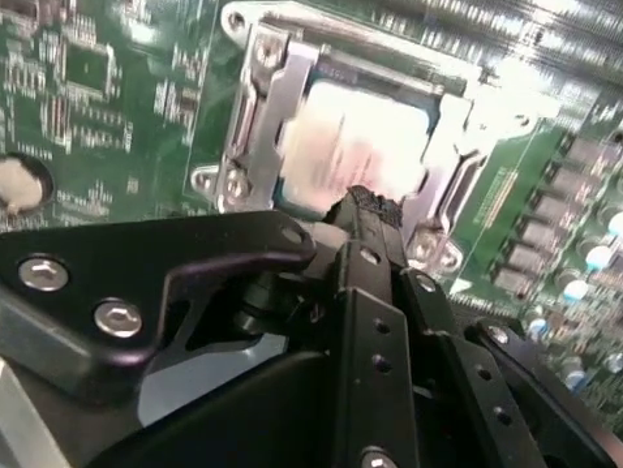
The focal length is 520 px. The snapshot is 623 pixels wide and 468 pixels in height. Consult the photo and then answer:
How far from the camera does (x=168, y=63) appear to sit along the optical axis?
6.66 inches

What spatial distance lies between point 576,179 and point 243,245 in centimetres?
11.9

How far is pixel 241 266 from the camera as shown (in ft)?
0.317

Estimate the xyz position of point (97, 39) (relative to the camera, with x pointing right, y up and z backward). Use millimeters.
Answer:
(-68, 62, -169)

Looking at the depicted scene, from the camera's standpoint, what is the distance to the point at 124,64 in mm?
171

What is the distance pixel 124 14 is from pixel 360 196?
9.3 cm

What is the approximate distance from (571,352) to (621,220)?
6.4 centimetres

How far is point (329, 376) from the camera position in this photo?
0.262ft

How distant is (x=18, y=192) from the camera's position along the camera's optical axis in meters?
0.193

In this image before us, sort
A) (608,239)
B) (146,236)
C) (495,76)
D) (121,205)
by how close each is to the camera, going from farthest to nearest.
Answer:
1. (121,205)
2. (608,239)
3. (495,76)
4. (146,236)

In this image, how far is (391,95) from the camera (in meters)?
0.159

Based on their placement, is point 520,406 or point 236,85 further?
point 236,85

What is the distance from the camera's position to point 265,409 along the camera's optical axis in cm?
7.2

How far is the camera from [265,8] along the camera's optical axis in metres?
0.157

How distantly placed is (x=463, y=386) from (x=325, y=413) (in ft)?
0.092

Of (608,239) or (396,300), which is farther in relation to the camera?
(608,239)

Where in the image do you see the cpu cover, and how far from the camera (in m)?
(260, 97), 0.166 m

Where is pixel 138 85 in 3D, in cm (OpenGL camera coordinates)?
(-5.7, 4.9, -17.4)
